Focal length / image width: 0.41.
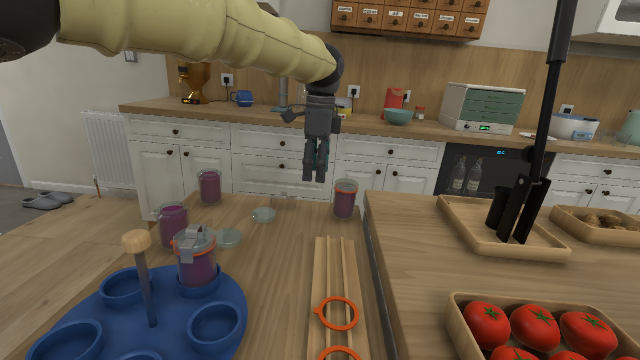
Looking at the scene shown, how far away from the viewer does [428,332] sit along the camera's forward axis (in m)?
0.34

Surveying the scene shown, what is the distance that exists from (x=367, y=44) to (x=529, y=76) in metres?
1.14

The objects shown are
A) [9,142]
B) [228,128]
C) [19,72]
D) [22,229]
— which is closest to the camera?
[228,128]

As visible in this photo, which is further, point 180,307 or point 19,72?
point 19,72

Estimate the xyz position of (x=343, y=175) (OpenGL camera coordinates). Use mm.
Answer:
(143, 27, -1675)

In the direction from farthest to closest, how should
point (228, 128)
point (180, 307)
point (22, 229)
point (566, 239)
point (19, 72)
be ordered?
point (19, 72), point (22, 229), point (228, 128), point (566, 239), point (180, 307)

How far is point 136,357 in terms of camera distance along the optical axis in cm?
30.7

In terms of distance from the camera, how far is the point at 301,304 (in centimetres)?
42.1

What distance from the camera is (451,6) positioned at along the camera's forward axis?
159.2cm

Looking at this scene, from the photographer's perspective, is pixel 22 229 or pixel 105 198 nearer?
pixel 22 229

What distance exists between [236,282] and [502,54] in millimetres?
2193

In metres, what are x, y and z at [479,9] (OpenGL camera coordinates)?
(0.924, 0.988, -1.592)

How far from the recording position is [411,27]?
1640 millimetres

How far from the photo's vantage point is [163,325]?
36.2 cm

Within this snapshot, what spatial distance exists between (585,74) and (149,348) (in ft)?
8.82

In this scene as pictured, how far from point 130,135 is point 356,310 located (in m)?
1.77

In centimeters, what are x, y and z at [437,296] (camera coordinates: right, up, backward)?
(16.8, -16.6, -39.2)

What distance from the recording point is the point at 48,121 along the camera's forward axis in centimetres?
216.2

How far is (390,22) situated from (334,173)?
95.8cm

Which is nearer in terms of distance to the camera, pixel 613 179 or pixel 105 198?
pixel 613 179

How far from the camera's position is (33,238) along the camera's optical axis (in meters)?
1.78

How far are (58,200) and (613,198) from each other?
3.87 meters

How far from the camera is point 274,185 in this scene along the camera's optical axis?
5.644ft
